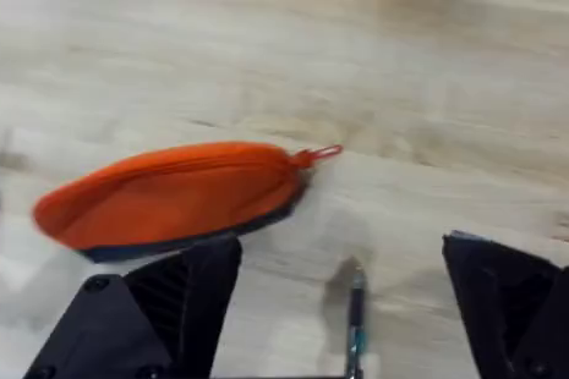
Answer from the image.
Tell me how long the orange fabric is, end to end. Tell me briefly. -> Best guess, 22.3 cm.
